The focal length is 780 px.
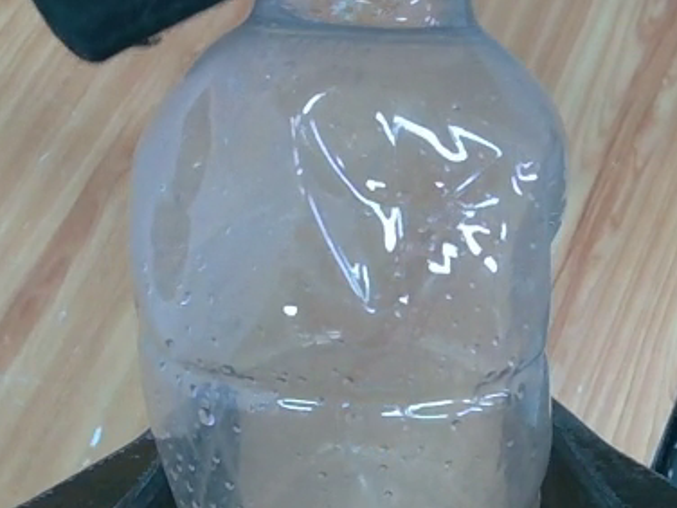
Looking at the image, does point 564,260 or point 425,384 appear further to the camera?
point 564,260

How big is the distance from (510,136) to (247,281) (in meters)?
0.033

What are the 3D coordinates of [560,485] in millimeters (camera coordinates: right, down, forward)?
(30, 31, 101)

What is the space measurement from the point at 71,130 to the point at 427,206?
1.022 feet

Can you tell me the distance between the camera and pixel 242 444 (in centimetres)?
9.1

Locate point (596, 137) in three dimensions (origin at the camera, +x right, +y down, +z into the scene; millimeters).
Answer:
(120, -54, 359)

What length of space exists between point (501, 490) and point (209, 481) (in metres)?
0.036

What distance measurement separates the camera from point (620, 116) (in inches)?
14.28

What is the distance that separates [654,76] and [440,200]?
328 mm

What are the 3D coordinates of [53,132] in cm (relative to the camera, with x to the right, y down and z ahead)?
(-12.8, -5.4, 36.2)

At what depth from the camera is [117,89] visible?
14.51 inches

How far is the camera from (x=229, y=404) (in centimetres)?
9.0

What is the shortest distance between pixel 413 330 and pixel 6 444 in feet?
0.926

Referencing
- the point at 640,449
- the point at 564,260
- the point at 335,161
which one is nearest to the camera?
the point at 335,161

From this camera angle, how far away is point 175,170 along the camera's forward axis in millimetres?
91

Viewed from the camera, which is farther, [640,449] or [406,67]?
[640,449]

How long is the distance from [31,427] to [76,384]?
2.4 cm

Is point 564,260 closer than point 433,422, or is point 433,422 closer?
point 433,422

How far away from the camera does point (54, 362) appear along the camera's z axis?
32.8cm

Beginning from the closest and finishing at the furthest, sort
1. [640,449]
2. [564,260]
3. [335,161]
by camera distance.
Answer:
[335,161] → [640,449] → [564,260]

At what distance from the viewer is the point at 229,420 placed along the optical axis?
9.1cm

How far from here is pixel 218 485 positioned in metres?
0.094

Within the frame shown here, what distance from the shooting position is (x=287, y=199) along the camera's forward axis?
8.6 cm
